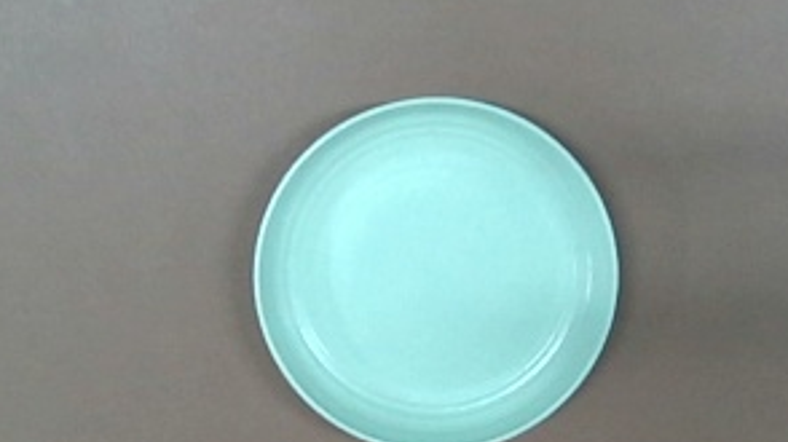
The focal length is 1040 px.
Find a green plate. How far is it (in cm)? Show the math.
Pixel: (440, 277)
Opposite edges: (253, 275), (620, 275)
Span in pixels = 620 - 253 = 367 px
True span ~ 20.1 cm
Distance = focal length * true span / span in pixels = 1040 * 20.1 / 367 = 57.0 cm
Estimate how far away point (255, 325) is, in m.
0.599
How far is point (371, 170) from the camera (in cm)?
57.8
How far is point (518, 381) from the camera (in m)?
0.598
